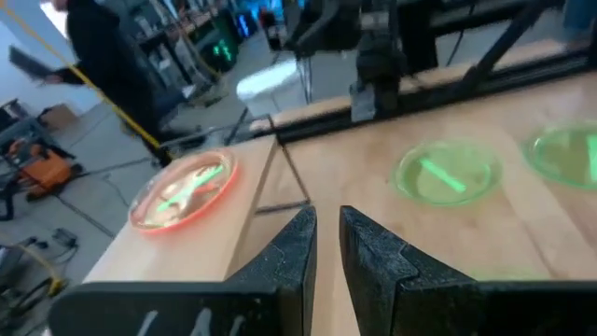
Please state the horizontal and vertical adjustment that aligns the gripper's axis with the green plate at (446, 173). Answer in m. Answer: It's 0.211 metres right and 0.105 metres down.
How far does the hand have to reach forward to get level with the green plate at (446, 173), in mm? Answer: Around 336 millimetres to go.
